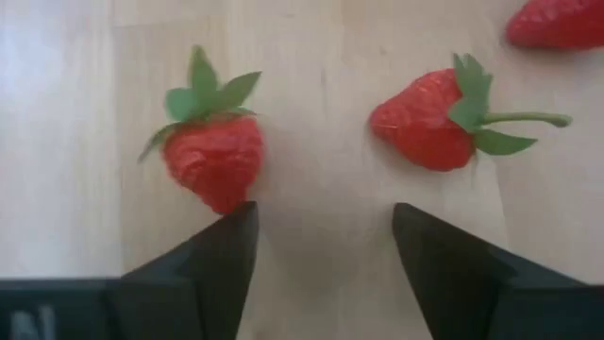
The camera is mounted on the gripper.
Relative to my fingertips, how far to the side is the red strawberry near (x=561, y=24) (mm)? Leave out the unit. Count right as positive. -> +77
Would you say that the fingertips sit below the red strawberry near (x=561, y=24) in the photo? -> yes
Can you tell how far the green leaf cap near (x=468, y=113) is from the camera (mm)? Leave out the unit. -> 92
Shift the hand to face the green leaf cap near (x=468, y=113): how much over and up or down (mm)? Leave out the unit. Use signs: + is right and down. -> (+40, -39)
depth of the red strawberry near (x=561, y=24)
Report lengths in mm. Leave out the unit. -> 103
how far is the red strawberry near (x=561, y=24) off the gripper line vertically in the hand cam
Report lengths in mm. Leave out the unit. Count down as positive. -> -65
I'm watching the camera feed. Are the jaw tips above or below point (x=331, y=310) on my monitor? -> above
